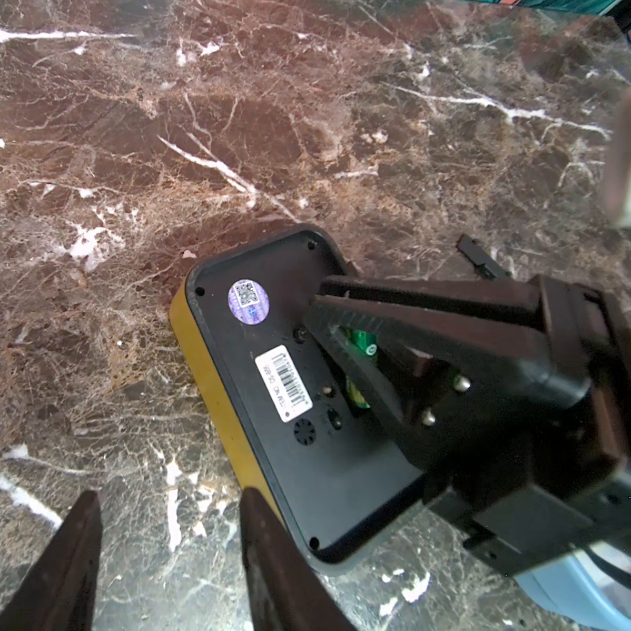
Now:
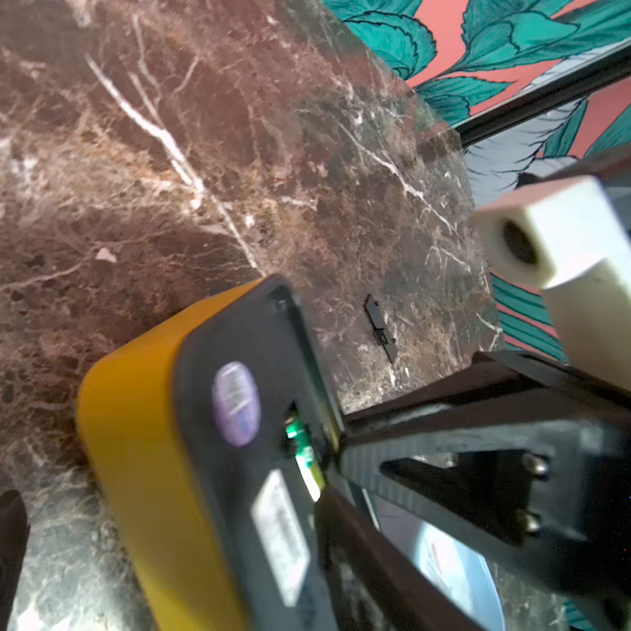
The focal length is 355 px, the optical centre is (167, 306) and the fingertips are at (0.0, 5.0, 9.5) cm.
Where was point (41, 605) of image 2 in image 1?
[179, 462]
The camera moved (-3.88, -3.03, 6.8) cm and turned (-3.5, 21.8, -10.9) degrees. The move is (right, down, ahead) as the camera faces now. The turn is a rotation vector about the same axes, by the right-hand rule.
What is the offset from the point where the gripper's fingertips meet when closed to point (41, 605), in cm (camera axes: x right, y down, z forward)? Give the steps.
In image 1: (179, 462)
Lens distortion: small
With the camera's turn undone = (179, 462) rotated by (3.5, -21.8, 10.9) degrees = (11, 434)
Disparity in y = 434 - 605 = -171 px
Pixels from centre = 434 - 306 = 128 px
Depth = (focal length × move down - pixels from centre × move ahead) / disparity = (355 × (-3.03) - 128 × 6.8) / (-171) = (-1075.65 - 870.4) / (-171) = -1946.05 / (-171) = 11.4 cm
Right of the camera ≈ -4.0 cm
Down from the camera ≈ 9.0 cm
Offset = (right, down, depth) - fingertips = (-4.0, 9.0, 11.4) - (0.0, 5.0, 9.5) = (-4.0, 4.0, 1.9) cm
Between the fingers? no
